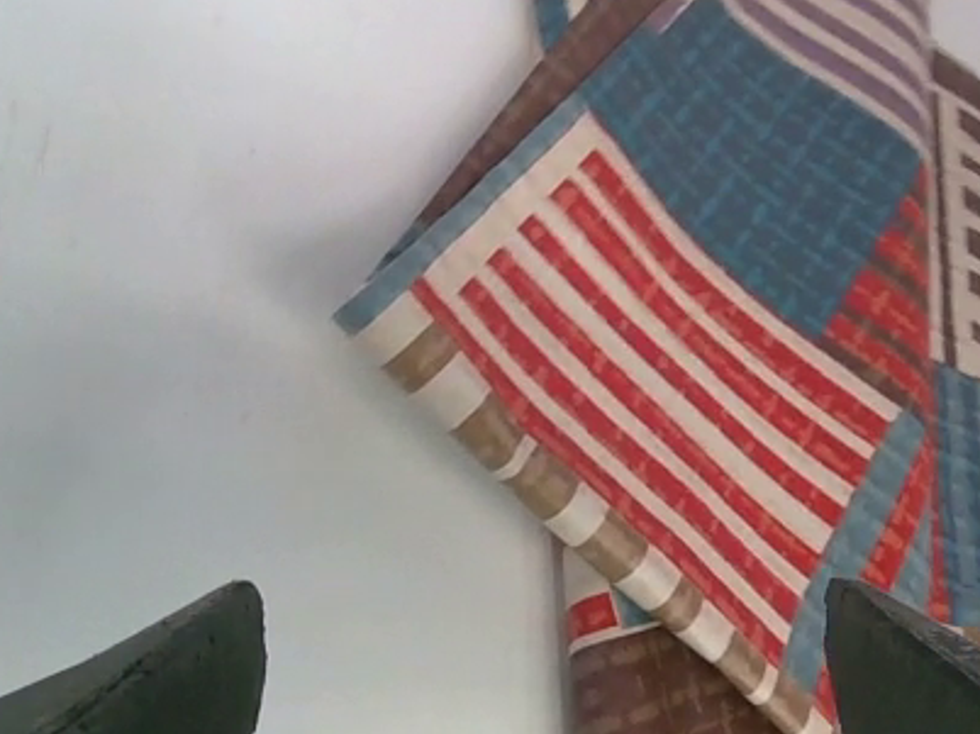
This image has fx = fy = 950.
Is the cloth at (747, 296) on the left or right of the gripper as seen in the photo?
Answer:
right
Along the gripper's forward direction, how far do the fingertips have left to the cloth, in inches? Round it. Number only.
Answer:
6
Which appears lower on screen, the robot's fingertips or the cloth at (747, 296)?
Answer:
the robot's fingertips
